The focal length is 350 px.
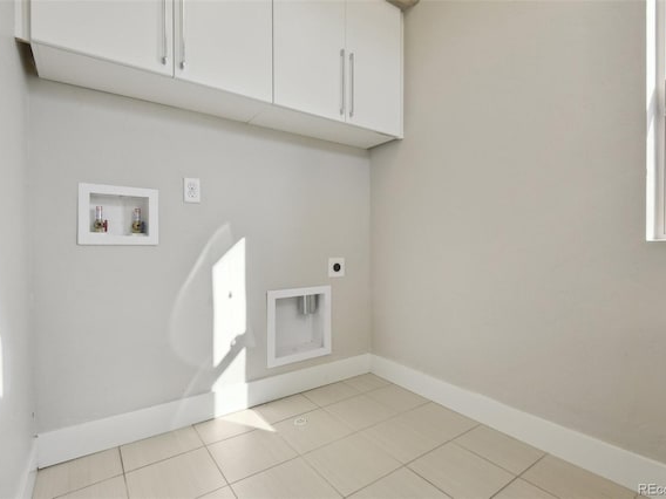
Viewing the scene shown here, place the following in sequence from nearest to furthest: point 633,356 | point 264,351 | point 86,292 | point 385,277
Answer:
1. point 633,356
2. point 86,292
3. point 264,351
4. point 385,277

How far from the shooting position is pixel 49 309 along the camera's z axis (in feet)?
5.00

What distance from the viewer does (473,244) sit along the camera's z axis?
6.26ft

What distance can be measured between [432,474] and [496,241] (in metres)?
1.13

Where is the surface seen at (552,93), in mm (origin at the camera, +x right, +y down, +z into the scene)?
(1003, -713, 1575)

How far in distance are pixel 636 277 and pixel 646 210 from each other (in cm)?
26

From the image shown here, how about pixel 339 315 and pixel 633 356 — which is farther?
pixel 339 315

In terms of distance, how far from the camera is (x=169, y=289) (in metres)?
1.79

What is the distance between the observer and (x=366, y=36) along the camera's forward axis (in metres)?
2.09

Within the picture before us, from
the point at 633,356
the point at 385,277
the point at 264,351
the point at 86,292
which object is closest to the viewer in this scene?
the point at 633,356

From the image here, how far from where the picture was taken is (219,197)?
194cm

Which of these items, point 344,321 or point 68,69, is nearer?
point 68,69

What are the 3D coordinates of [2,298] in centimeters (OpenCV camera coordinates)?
(-100, 15, 108)

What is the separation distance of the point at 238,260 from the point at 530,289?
1535 millimetres

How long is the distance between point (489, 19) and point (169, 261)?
208 cm

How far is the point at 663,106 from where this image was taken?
1327 millimetres

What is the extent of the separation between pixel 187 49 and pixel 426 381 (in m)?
2.17

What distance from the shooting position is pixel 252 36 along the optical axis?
1683 millimetres

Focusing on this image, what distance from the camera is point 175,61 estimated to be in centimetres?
150

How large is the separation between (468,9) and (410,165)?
0.88 m

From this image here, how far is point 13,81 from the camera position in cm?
125

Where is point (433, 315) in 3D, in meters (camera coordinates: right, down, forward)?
(0.62, 0.41, 2.14)

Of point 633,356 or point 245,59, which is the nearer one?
point 633,356
